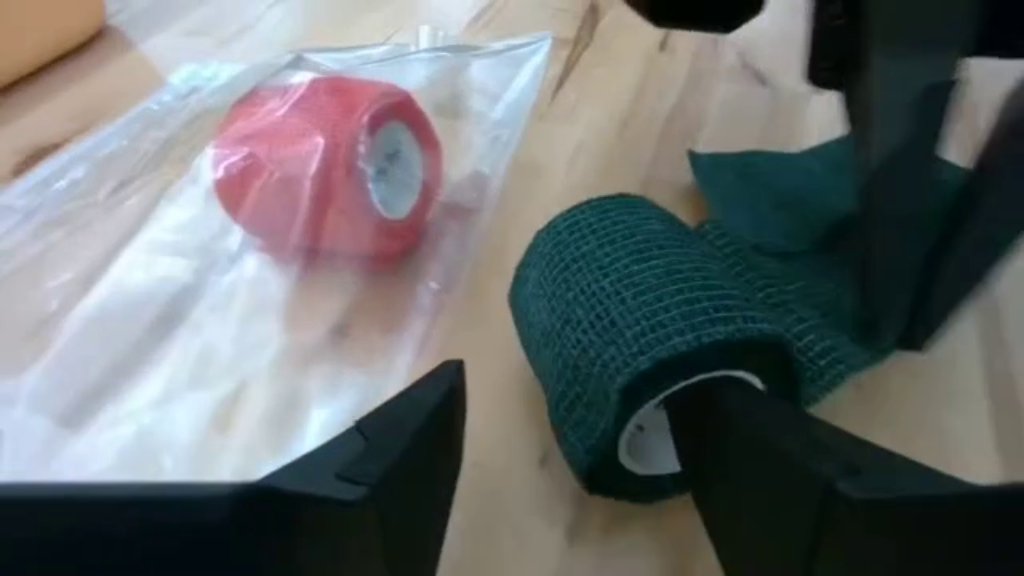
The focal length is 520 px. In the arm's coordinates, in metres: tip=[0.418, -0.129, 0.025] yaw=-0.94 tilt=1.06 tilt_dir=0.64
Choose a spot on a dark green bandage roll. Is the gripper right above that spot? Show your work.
Dark green bandage roll: at (642, 352)
Going straight down, the gripper lands at: (563, 383)
Offset right in the picture ≈ 0.013 m
Offset up in the picture ≈ -0.004 m
Picture right, in the arm's axes = (cos(yaw), sin(yaw)) = (cos(-0.94), sin(-0.94)) = (0.590, -0.808)
Picture up, in the arm's axes = (-sin(yaw), cos(yaw)) = (0.808, 0.590)
Move = offset right · picture right + offset up · picture up = 0.013 · (0.590, -0.808) + (-0.004) · (0.808, 0.590) = (0.004, -0.013) m
New position = tip + move = (0.418, -0.129) + (0.004, -0.013) = (0.422, -0.142) m
Length of the move = √(0.004² + (-0.013)²) = 0.014 m
Lined up (within 0.02 m)? 0.014 < 0.02, so yes
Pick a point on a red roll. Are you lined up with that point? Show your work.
Red roll: at (328, 168)
Going straight down, the gripper lands at: (563, 383)
Offset right in the picture ≈ -0.065 m
Offset up in the picture ≈ 0.069 m
Picture right, in the arm's axes = (cos(yaw), sin(yaw)) = (cos(-0.94), sin(-0.94)) = (0.590, -0.808)
Picture up, in the arm's axes = (-sin(yaw), cos(yaw)) = (0.808, 0.590)
Move = offset right · picture right + offset up · picture up = -0.065 · (0.590, -0.808) + 0.069 · (0.808, 0.590) = (0.017, 0.093) m
New position = tip + move = (0.418, -0.129) + (0.017, 0.093) = (0.435, -0.036) m
Length of the move = √(0.017² + 0.093²) = 0.095 m
Lined up (within 0.02 m)? 0.095 ≥ 0.02, so no
